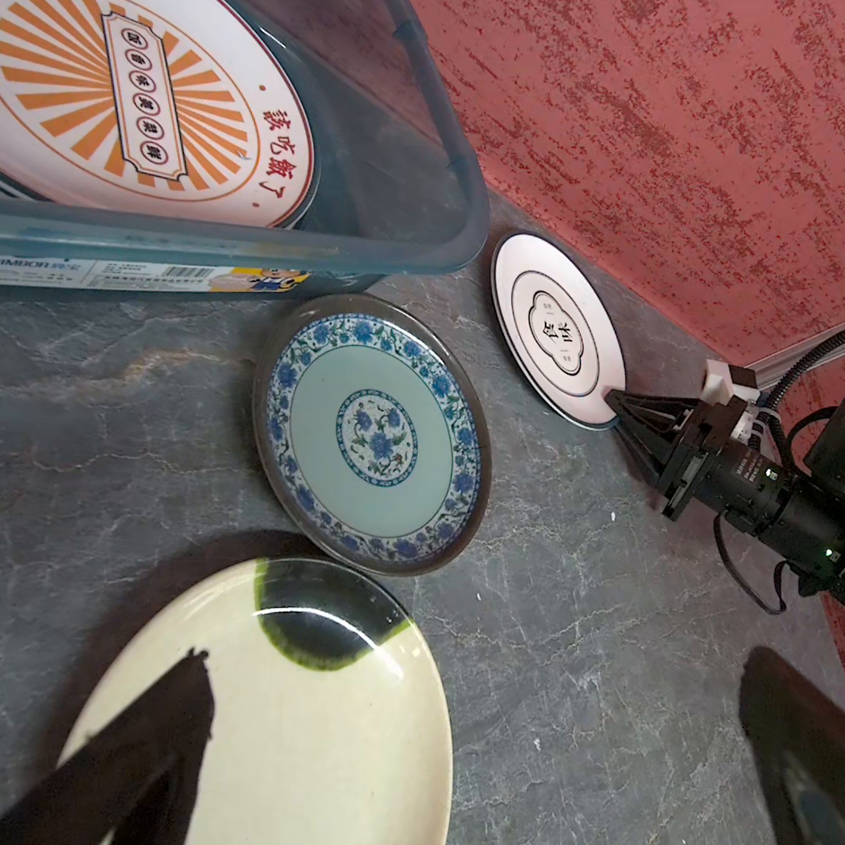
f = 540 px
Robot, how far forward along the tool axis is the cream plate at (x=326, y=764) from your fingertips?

Along the tool axis, the cream plate at (x=326, y=764) sits beyond the tool tip by 7.0 centimeters.

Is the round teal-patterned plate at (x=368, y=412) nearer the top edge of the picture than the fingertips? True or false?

True.

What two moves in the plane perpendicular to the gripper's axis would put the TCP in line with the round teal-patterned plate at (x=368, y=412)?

The sideways and vertical offset from the gripper's axis to the round teal-patterned plate at (x=368, y=412) is 5.8 centimeters left and 6.7 centimeters down.

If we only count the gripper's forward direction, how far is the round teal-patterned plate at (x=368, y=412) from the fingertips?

The along-axis distance from the fingertips to the round teal-patterned plate at (x=368, y=412) works out to 20.3 centimeters.

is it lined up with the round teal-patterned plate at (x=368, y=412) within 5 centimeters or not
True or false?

false

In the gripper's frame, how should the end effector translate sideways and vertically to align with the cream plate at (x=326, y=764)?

To line the gripper up with the cream plate at (x=326, y=764) in its own frame, it should move 6.1 centimeters left and 14.6 centimeters down.

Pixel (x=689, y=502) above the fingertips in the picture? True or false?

True.

